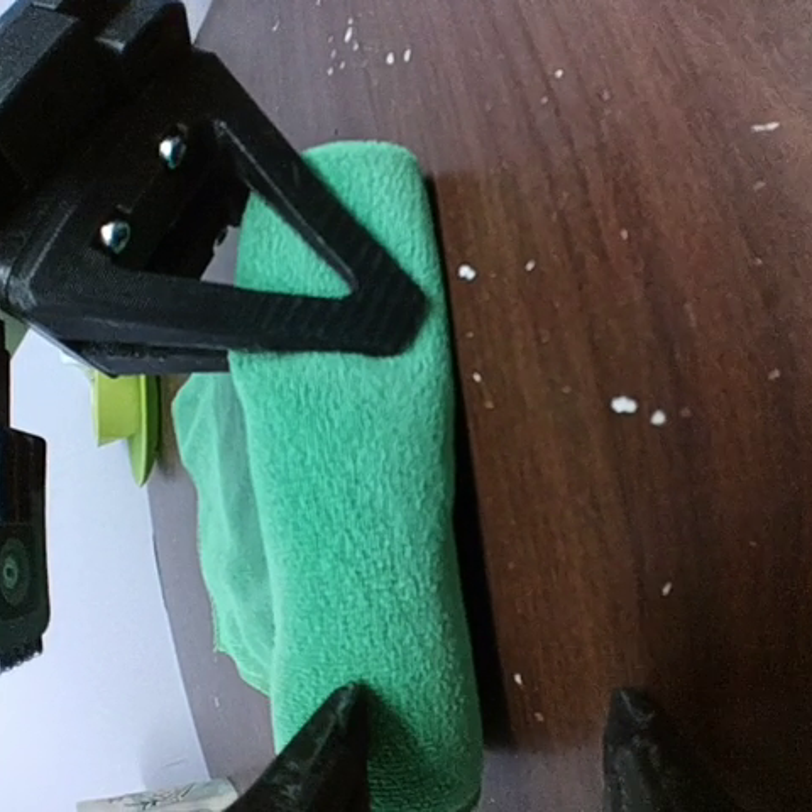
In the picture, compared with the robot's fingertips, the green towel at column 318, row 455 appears higher.
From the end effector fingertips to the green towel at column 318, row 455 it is 59 mm.
